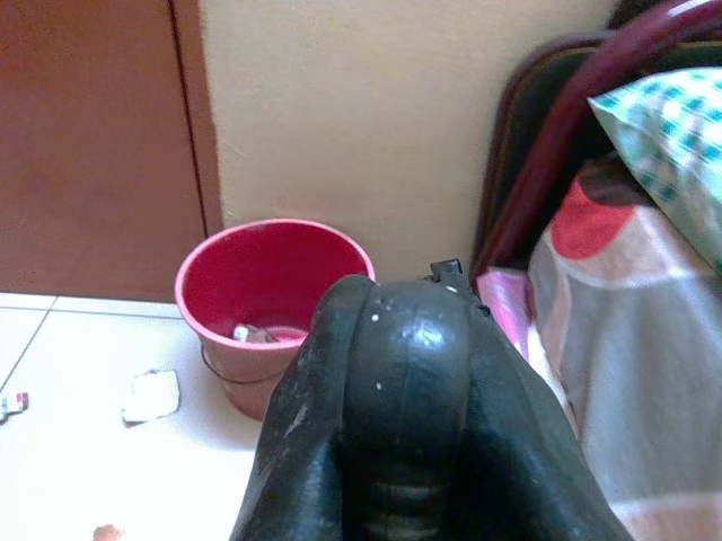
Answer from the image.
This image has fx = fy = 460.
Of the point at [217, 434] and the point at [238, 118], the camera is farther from the point at [217, 434].
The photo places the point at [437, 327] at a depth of 62 mm.
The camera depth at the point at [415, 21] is 602 mm.
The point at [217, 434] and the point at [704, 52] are 893 mm apart.
